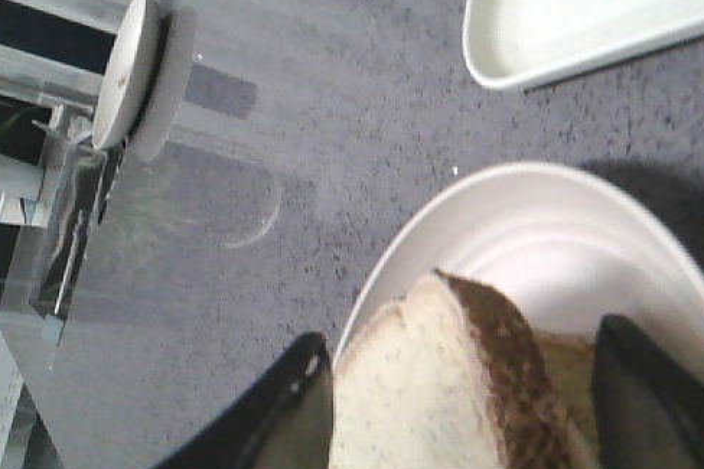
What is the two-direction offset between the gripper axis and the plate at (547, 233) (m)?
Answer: 0.025 m to the right and 0.022 m down.
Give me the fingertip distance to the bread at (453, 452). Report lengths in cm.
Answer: 4.9 cm.
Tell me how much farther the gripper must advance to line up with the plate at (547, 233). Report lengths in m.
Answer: 0.106 m.
